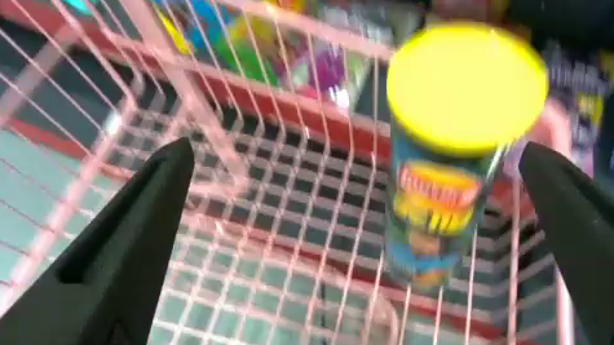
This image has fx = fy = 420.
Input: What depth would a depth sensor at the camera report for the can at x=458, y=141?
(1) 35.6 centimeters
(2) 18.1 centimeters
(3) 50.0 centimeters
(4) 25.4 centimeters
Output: (2) 18.1 centimeters
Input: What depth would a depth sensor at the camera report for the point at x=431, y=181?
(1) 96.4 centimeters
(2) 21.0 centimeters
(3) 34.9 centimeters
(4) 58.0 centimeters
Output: (2) 21.0 centimeters
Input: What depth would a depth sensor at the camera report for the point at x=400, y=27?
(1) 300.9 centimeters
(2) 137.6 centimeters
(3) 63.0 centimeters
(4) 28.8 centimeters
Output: (3) 63.0 centimeters
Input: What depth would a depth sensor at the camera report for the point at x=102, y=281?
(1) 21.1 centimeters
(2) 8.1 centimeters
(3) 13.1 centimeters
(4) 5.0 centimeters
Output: (2) 8.1 centimeters
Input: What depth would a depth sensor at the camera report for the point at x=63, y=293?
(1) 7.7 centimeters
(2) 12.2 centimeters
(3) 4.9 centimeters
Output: (1) 7.7 centimeters
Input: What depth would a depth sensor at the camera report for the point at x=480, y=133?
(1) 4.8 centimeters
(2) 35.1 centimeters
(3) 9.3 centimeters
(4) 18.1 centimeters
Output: (4) 18.1 centimeters
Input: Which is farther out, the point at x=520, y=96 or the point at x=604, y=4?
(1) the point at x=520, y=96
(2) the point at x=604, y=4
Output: (2) the point at x=604, y=4
